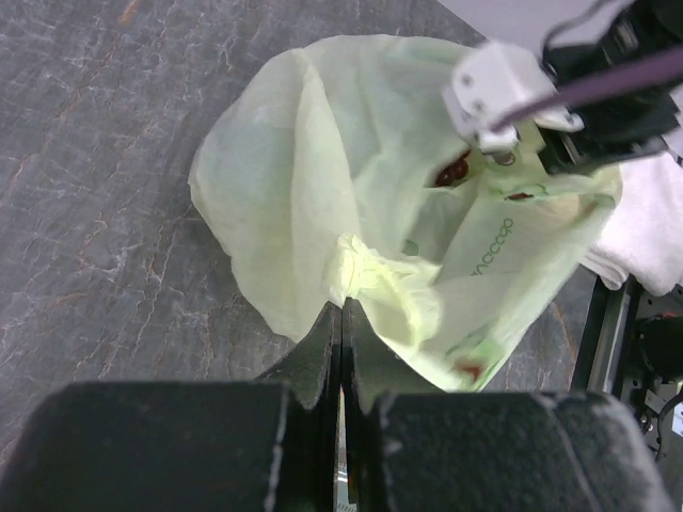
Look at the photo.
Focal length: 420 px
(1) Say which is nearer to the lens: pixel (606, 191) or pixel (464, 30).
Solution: pixel (606, 191)
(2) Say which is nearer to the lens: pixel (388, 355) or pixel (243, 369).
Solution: pixel (388, 355)
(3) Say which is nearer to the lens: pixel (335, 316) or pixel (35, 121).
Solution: pixel (335, 316)
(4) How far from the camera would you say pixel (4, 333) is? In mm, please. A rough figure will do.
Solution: 272
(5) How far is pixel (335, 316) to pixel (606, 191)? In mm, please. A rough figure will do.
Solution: 250
